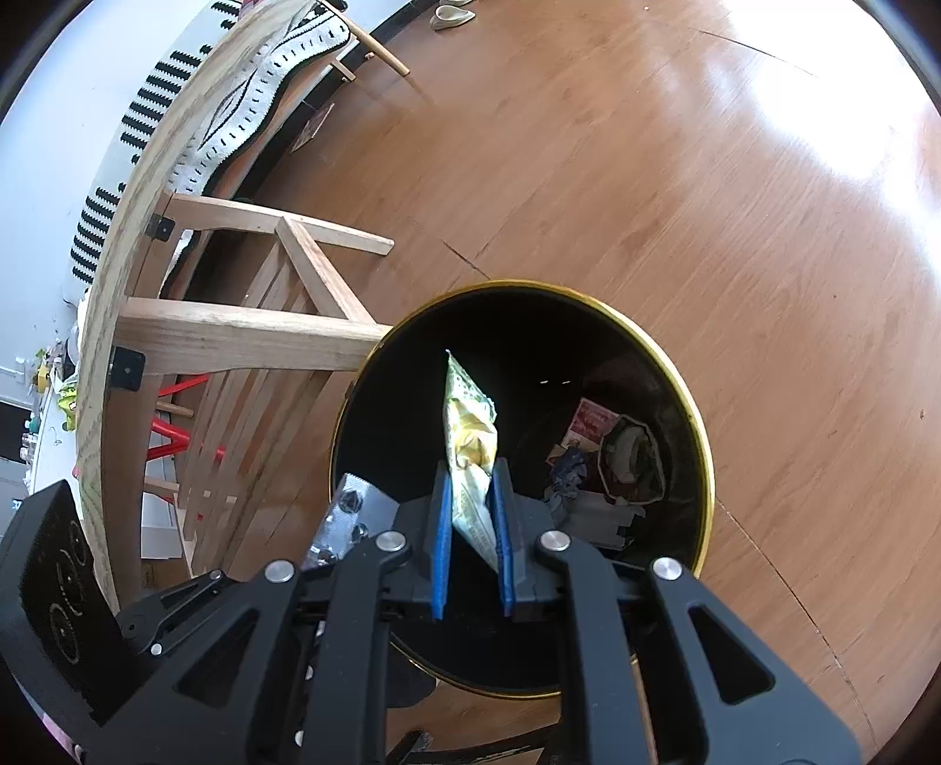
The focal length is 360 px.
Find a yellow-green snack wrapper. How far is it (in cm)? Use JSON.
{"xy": [470, 446], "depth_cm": 12.3}
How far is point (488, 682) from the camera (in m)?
0.14
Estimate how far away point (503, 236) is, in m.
0.55
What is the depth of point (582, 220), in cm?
48.3
